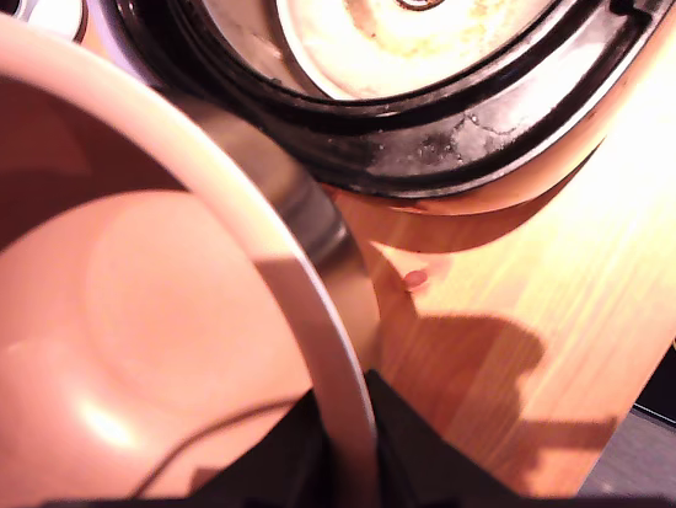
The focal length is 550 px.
**Give me the range from the camera to the point at column 380, row 406.
A. 0.054 metres
B. 0.013 metres
C. 0.110 metres
D. 0.027 metres**
C.

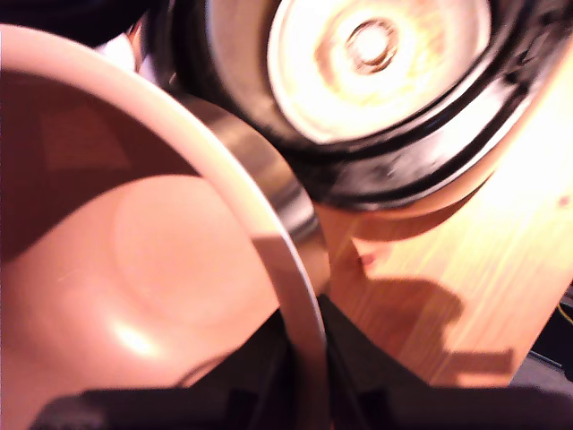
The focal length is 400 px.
**Give me the range from the camera to the point at column 249, row 396.
A. 0.045 metres
B. 0.073 metres**
B.

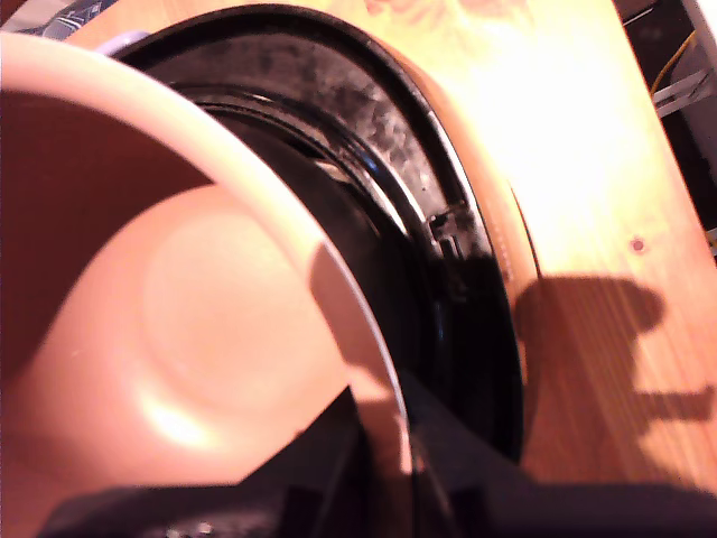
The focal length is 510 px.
**Give me the range from the camera to the point at column 320, row 460.
A. 0.087 metres
B. 0.129 metres**
A.

